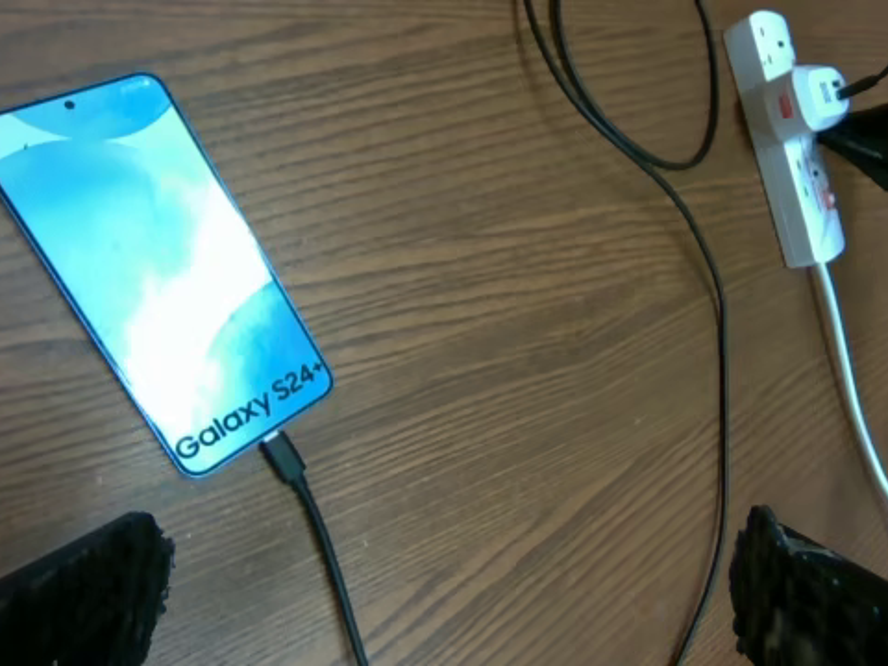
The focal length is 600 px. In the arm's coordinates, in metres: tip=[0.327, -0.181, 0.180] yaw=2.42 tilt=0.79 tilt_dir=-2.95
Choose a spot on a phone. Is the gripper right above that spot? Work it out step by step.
Phone: at (93, 160)
Spot straight below the gripper: (224, 467)
Gap right in the picture ≈ -0.057 m
Gap up in the picture ≈ 0.121 m
Picture right, in the arm's axes = (cos(yaw), sin(yaw)) = (cos(2.42), sin(2.42)) = (-0.751, 0.661)
Picture up, in the arm's axes = (-sin(yaw), cos(yaw)) = (-0.661, -0.751)
Move = gap right × picture right + gap up × picture up = -0.057 × (-0.751, 0.661) + 0.121 × (-0.661, -0.751) = (-0.037, -0.129) m
Target = tip + move = (0.327, -0.181) + (-0.037, -0.129) = (0.290, -0.310) m
Length of the move = √((-0.037)² + (-0.129)²) = 0.134 m
Lined up (within 0.02 m)? 0.134 ≥ 0.02, so no
